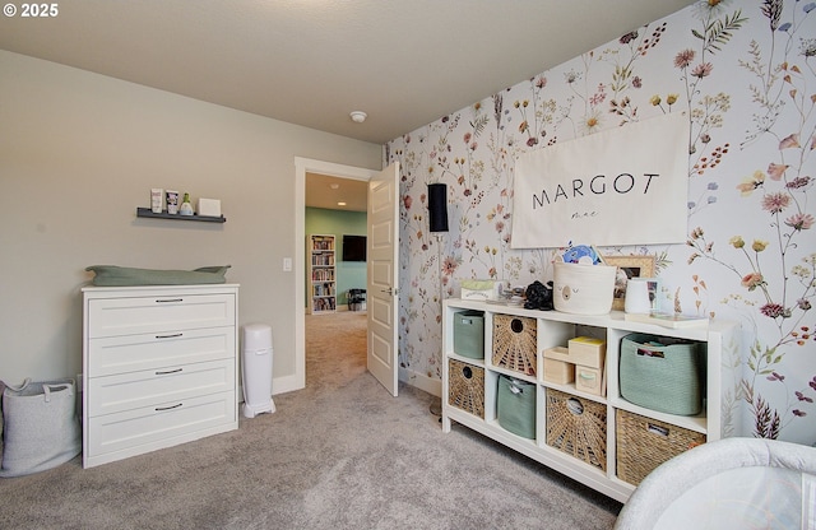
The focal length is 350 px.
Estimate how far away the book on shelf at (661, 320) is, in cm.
138.2
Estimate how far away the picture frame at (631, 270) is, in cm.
177.3
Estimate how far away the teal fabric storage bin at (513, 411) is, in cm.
186.1
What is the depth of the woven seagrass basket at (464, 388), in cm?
213.7
